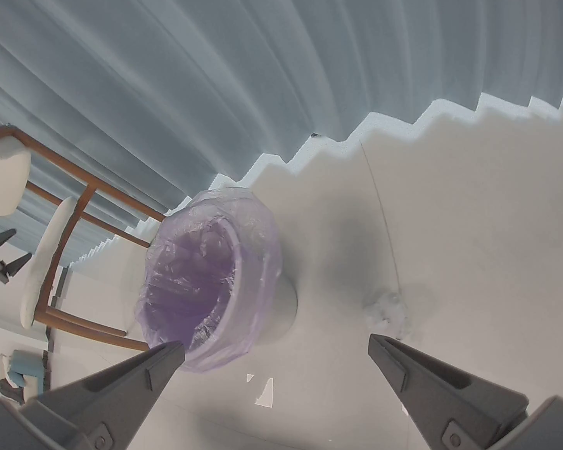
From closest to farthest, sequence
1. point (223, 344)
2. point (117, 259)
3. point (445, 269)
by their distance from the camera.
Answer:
point (223, 344)
point (445, 269)
point (117, 259)

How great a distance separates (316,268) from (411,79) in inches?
19.67

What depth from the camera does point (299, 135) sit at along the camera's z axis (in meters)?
0.567

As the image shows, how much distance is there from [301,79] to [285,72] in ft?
0.152

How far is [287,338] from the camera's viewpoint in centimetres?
38.7

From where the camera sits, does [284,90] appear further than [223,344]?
Yes

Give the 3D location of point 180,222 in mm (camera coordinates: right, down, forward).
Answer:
(-177, -6, 331)

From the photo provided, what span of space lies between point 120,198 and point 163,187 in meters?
0.266

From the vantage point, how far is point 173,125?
575 millimetres

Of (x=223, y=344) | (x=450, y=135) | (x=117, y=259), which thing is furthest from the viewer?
(x=117, y=259)

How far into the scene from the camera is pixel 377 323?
0.965 ft

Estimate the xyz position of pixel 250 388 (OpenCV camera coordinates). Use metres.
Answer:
(-0.070, 0.366, 0.362)

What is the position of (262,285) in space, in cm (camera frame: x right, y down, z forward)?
(-2.4, 7.5, 24.5)

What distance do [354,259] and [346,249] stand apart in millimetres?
31

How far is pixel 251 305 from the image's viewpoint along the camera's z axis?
0.233m

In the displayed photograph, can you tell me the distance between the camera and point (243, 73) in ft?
1.285

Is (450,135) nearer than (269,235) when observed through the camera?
No

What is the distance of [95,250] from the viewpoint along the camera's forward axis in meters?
1.311

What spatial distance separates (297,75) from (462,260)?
0.546m

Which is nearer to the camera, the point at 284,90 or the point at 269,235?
the point at 269,235

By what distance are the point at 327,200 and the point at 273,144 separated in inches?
8.75

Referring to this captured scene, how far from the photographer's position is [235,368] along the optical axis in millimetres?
406

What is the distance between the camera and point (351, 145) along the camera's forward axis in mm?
547
